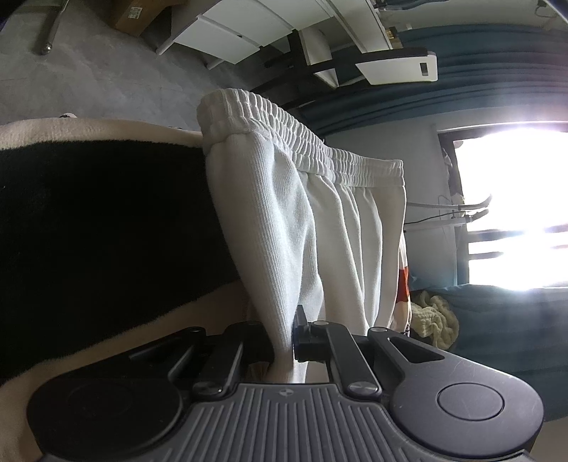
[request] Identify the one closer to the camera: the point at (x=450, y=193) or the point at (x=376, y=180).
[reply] point at (x=376, y=180)
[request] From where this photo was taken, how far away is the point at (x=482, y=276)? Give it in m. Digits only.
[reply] 1.56
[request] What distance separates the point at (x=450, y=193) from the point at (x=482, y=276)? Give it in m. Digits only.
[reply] 0.67
